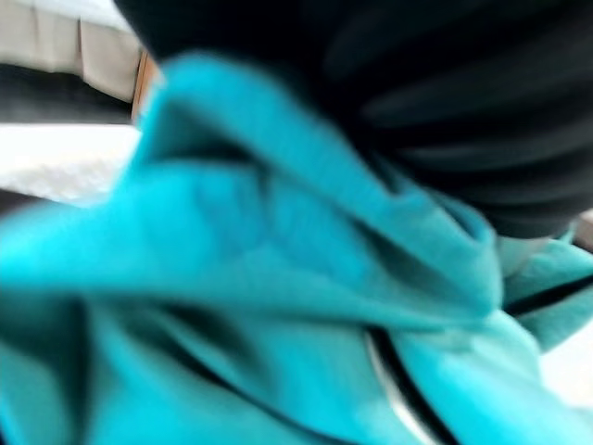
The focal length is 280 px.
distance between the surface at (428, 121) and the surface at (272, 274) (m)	0.05
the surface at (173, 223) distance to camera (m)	0.06
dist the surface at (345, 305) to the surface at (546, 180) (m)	0.06
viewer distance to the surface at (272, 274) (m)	0.07
